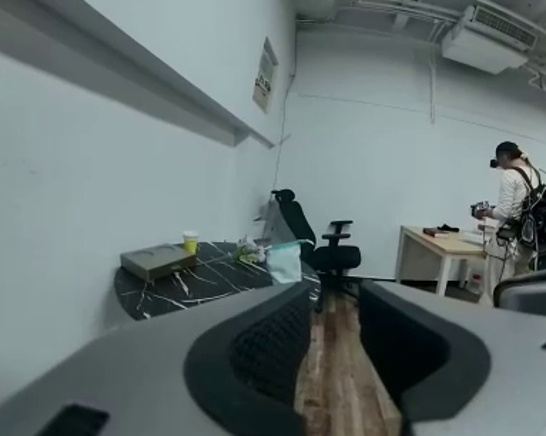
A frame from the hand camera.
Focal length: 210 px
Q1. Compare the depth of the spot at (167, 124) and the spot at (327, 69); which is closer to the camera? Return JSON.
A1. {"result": "spot at (167, 124)"}

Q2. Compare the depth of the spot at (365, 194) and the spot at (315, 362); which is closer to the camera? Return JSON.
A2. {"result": "spot at (315, 362)"}

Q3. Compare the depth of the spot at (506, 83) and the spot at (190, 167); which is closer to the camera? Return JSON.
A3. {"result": "spot at (190, 167)"}

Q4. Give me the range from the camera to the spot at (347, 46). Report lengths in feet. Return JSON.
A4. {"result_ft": 6.3}

